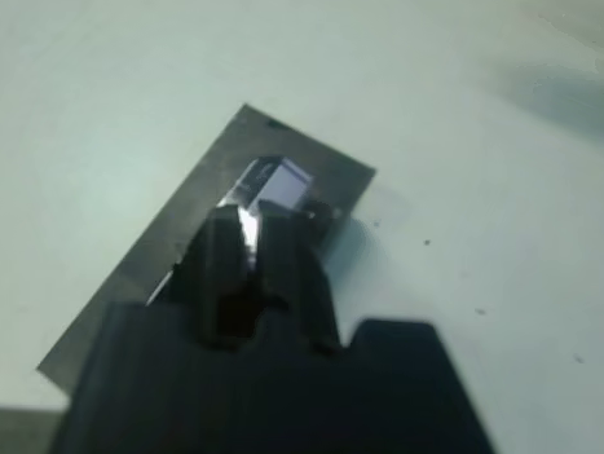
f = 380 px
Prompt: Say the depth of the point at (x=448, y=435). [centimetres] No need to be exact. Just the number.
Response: 5

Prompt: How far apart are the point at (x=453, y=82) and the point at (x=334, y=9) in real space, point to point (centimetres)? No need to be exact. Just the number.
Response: 7

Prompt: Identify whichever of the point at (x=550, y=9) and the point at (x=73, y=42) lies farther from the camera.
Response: point at (x=550, y=9)

